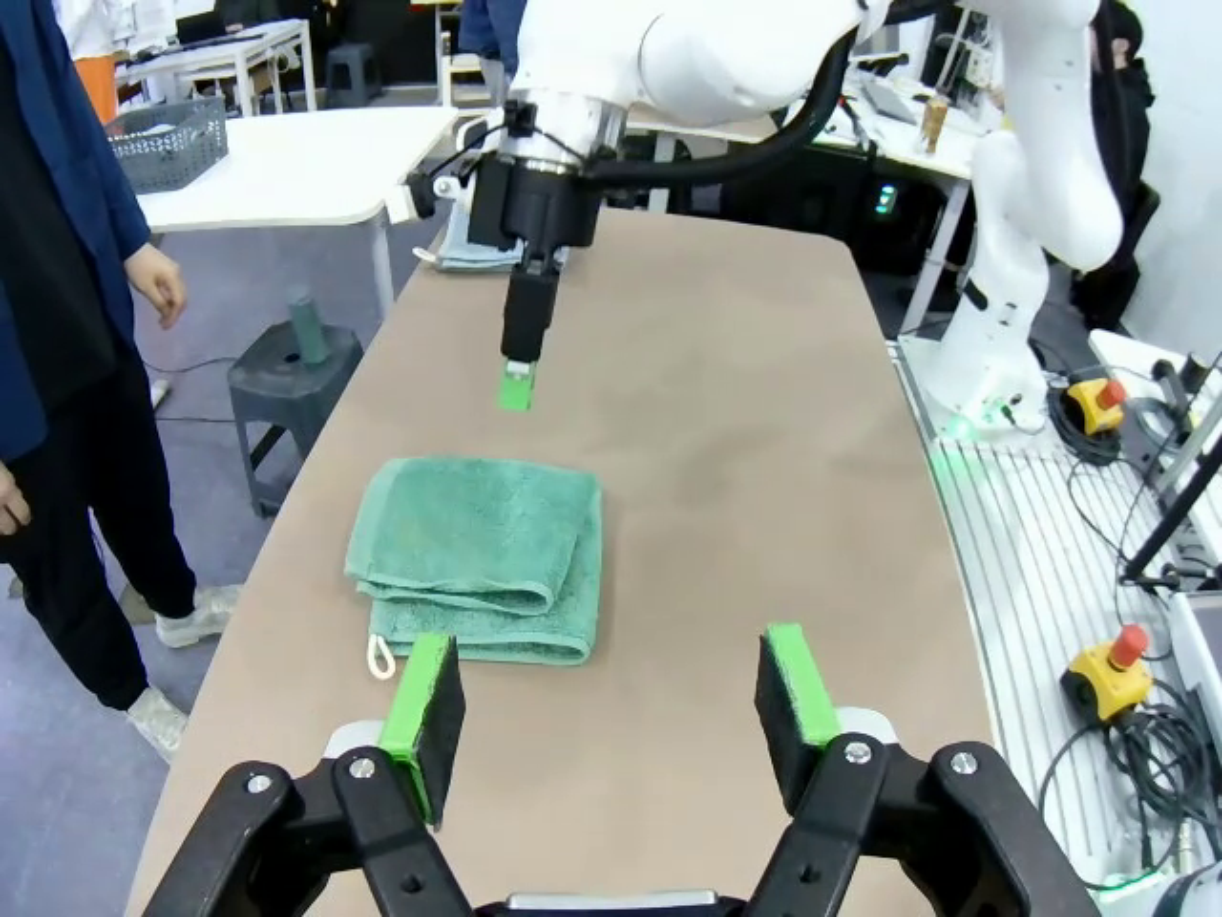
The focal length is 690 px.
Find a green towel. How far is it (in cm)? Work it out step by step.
Pixel: (482, 583)
Edge pixels: (348, 551), (602, 566)
Span in the image = √((602 − 348)² + (566 − 551)²) = 254 px
Actual span ≈ 19.6 cm
Distance from the camera = focal length × actual span / span in the image = 690 × 19.6 / 254 = 53.2 cm
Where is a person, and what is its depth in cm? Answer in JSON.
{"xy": [67, 325], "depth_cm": 65.0}
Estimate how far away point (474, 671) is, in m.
0.473
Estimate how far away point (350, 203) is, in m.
1.006
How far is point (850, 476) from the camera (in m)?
0.635
